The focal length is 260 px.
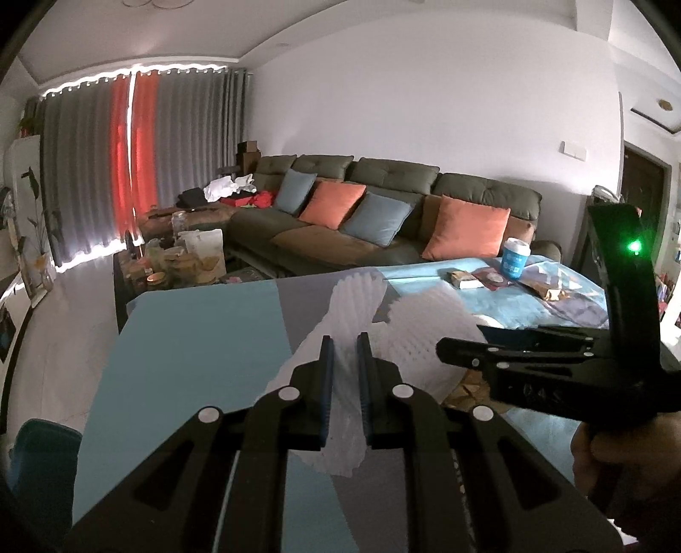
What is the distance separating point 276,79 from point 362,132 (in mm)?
1748

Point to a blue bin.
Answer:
[43,460]

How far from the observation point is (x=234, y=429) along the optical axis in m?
0.063

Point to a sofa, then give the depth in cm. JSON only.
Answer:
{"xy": [399, 176], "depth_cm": 172.5}

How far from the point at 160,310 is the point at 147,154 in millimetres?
3474

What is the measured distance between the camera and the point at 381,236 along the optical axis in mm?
1566

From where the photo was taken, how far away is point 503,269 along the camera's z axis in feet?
1.500

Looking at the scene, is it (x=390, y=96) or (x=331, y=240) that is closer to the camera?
(x=331, y=240)

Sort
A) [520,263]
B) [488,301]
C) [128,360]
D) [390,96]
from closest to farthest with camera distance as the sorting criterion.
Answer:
1. [128,360]
2. [488,301]
3. [520,263]
4. [390,96]

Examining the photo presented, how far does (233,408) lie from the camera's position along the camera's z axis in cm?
18.1

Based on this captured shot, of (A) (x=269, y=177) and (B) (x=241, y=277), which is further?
(A) (x=269, y=177)

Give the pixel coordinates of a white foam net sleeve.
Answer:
[345,315]

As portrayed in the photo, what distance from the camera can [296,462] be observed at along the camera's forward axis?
0.146 m

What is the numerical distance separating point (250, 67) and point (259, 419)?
4298 millimetres

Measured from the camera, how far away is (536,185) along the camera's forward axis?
127.5 centimetres

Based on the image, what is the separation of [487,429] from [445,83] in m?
2.140

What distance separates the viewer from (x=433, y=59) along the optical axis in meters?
1.410

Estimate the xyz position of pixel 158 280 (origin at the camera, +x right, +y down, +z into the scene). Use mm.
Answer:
(-697, 17, 806)

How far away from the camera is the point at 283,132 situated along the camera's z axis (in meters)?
2.792

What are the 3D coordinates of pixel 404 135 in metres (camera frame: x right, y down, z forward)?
(0.478, -1.111, 1.824)
